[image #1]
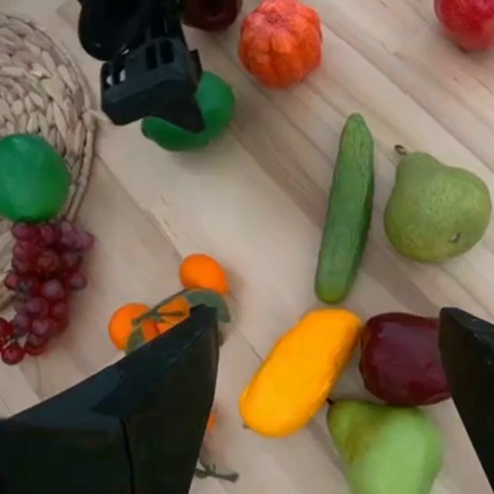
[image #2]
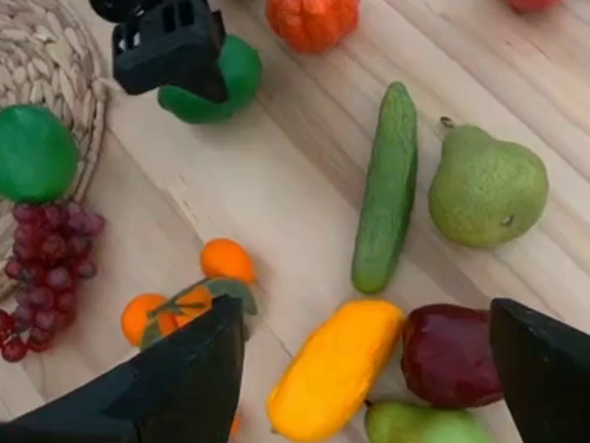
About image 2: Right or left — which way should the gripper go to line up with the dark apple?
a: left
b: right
b

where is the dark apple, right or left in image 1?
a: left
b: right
b

